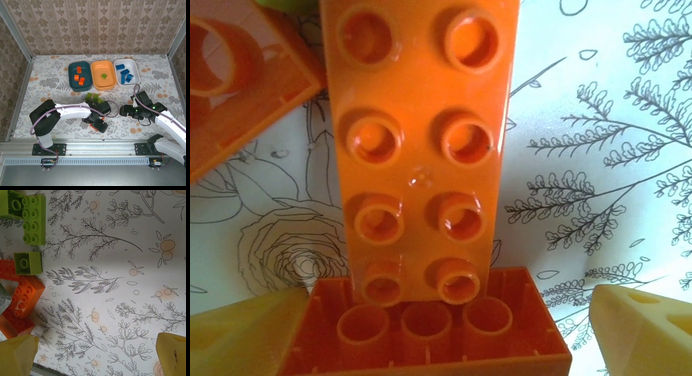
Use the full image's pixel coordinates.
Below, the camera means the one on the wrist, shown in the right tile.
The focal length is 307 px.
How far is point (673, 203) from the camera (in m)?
0.090
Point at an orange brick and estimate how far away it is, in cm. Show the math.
Pixel: (425, 344)
Opposite edges: (301, 321), (553, 321)
Apparent span = 553 - 301 = 252 px
Real span ≈ 6.2 cm
Depth = focal length × real span / apparent span = 307 × 6.2 / 252 = 7.6 cm
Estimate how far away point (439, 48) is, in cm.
4.9
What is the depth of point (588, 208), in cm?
8.8
